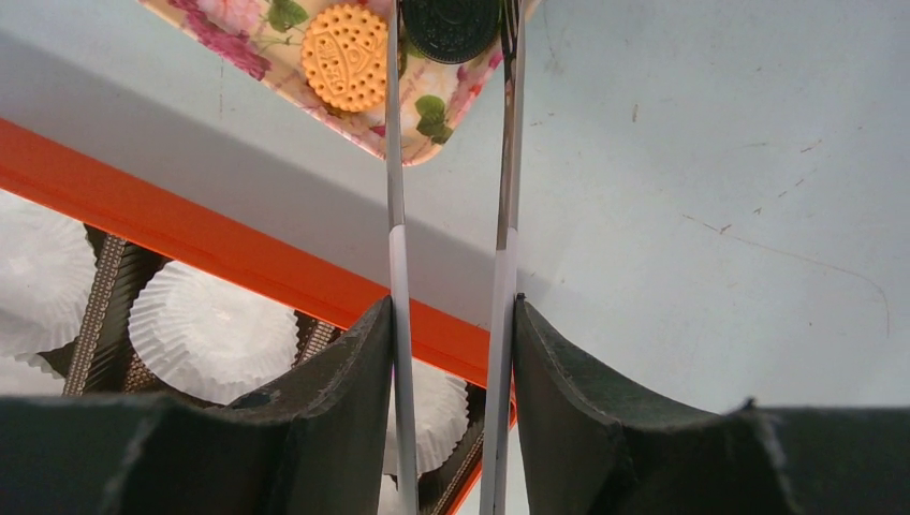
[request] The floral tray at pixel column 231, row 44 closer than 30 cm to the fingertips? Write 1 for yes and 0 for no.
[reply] 1
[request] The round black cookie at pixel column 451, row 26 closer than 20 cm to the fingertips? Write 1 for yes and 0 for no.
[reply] 1
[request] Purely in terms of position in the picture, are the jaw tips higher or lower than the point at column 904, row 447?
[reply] higher
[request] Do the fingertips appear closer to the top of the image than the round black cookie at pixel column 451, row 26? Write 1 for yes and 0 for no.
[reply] 0
